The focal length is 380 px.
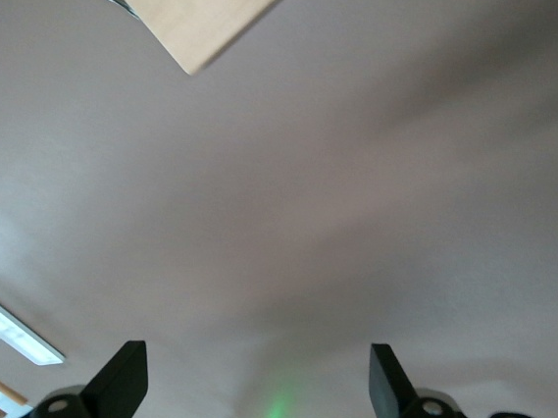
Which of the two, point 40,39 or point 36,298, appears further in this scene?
point 36,298

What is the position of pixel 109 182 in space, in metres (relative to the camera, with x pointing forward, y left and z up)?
(0.464, 0.206, 0.031)

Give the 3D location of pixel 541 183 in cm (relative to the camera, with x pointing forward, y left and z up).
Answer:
(32.3, -22.9, 2.2)

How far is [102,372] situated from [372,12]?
11.17 inches

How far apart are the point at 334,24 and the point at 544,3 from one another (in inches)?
5.57

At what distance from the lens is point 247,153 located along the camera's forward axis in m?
0.39

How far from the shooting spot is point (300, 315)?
52.3cm

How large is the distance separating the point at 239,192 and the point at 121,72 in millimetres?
166

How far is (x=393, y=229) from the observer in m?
0.39

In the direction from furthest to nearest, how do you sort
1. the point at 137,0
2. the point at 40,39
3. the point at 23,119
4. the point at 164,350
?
1. the point at 164,350
2. the point at 23,119
3. the point at 40,39
4. the point at 137,0

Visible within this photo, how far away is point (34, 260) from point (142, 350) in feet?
1.92

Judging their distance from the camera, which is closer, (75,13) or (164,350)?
(75,13)

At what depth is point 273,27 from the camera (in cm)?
30.6

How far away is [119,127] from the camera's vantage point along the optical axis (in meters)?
0.41

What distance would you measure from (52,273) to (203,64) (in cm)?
48.7

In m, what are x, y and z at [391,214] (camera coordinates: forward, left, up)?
(0.383, -0.115, -0.006)

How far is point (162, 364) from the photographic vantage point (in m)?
0.73

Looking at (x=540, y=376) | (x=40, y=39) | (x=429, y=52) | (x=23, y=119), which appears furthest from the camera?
(x=540, y=376)

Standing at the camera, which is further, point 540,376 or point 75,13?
point 540,376

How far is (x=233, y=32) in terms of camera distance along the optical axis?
12.20 inches

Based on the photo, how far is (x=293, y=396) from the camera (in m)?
0.67

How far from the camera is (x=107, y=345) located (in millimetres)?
742

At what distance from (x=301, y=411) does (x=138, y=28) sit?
66.7cm
